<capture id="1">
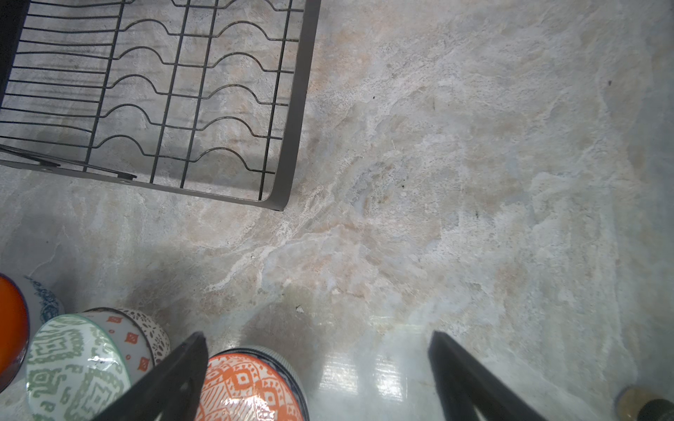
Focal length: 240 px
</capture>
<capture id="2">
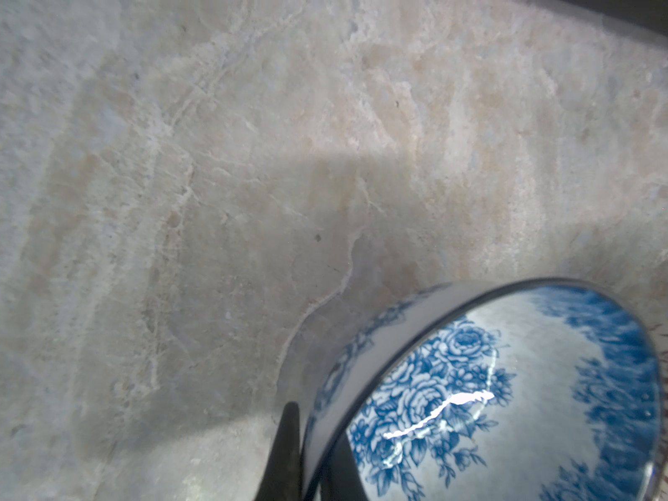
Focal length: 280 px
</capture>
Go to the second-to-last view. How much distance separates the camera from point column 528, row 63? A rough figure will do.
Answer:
Point column 528, row 63 lies at roughly 25 cm from the camera.
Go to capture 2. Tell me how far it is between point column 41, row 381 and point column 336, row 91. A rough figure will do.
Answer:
The segment joining point column 41, row 381 and point column 336, row 91 has a length of 14 cm.
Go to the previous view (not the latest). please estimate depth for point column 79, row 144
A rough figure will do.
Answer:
Seen from the camera, point column 79, row 144 lies at a depth of 30 cm.
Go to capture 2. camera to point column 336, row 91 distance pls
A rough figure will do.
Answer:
The estimated depth of point column 336, row 91 from the camera is 11 cm.
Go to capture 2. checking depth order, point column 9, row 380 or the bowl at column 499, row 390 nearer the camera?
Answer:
Out of point column 9, row 380 and the bowl at column 499, row 390, closest to the camera is point column 9, row 380.
